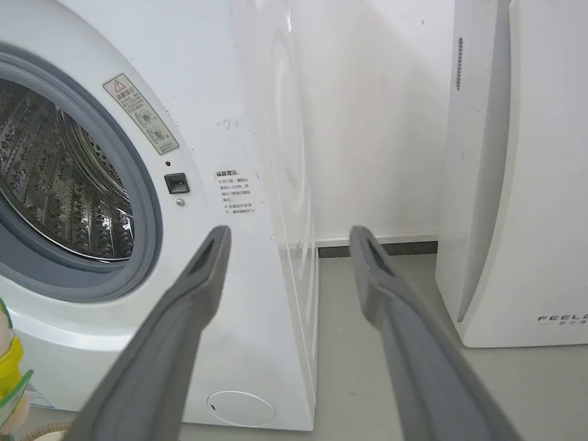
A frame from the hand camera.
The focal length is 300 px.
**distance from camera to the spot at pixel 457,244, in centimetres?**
58.9 centimetres from the camera.

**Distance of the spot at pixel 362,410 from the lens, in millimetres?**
Roughly 547 millimetres.

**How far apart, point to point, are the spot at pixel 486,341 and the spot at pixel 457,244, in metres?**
Looks like 0.201 metres.

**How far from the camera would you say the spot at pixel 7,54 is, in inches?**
That's 10.6 inches.

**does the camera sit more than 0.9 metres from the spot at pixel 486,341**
no

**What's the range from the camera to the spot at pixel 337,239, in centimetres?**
Looks like 92.8 centimetres.

